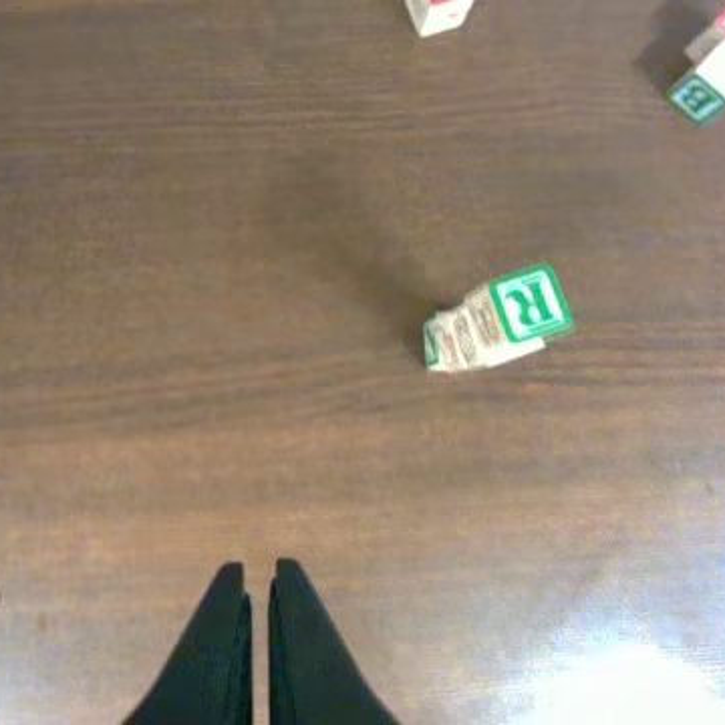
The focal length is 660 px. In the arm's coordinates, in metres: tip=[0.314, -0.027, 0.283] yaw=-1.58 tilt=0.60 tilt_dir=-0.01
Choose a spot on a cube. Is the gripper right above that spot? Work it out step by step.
Cube: pixel (713, 87)
Where the gripper would land: (260, 492)
Error right in the image ≈ 0.271 m
Error up in the image ≈ 0.245 m
Image right, in the arm's axes = (cos(yaw), sin(yaw)) = (cos(-1.58), sin(-1.58)) = (-0.009, -1.000)
Image up, in the arm's axes = (-sin(yaw), cos(yaw)) = (1.000, -0.009)
Move = error right * image right + error up * image up = 0.271 * (-0.009, -1.000) + 0.245 * (1.000, -0.009) = (0.243, -0.273) m
Goal = tip + move = (0.314, -0.027) + (0.243, -0.273) = (0.557, -0.300) m
Length of the move = sqrt(0.243^2 + (-0.273)^2) = 0.365 m
Lined up (within 0.02 m)? 0.365 >= 0.02, so no
